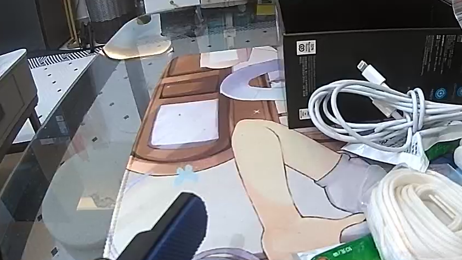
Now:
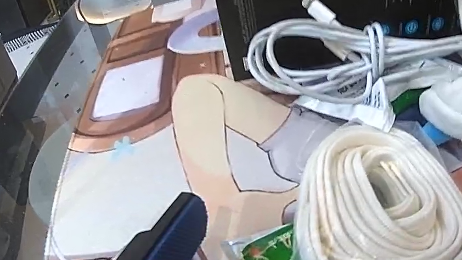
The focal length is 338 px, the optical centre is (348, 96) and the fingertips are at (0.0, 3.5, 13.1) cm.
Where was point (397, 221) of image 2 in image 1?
[455, 233]
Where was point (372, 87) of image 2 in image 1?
[411, 139]
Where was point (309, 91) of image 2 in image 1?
[365, 139]
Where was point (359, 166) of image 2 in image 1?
[415, 197]
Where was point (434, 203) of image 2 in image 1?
out of view
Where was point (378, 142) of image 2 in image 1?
[423, 181]
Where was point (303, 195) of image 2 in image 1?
[375, 217]
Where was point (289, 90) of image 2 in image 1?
[347, 138]
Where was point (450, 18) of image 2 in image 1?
out of view
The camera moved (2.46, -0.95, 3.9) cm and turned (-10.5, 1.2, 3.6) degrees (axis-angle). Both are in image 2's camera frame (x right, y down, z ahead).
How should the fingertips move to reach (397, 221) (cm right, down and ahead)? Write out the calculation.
Match in image 1: (455, 233)
Lens distortion: too large to triangulate
Depth ≈ 10.6 cm
Right of the camera ≈ 1.6 cm
Down from the camera ≈ 4.1 cm
From the fingertips = (right, down, depth) - fingertips = (1.6, 4.1, 10.6) - (0.0, 3.5, 13.1) = (1.6, 0.6, -2.5) cm
Would closing now pinch that exact spot? maybe
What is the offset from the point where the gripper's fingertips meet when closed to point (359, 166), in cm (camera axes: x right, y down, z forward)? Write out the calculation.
Match in image 1: (415, 197)
Lens distortion: too large to triangulate
Depth ≈ 12.5 cm
Right of the camera = (x - centre x) × depth / focal length = (359 - 348) × 12.5 / 338 = 0.4 cm
Down from the camera = (y - centre y) × depth / focal length = (166 - 96) × 12.5 / 338 = 2.6 cm
From the fingertips = (right, down, depth) - fingertips = (0.4, 2.6, 12.5) - (0.0, 3.5, 13.1) = (0.4, -0.9, -0.6) cm
Would closing now pinch that exact spot? yes
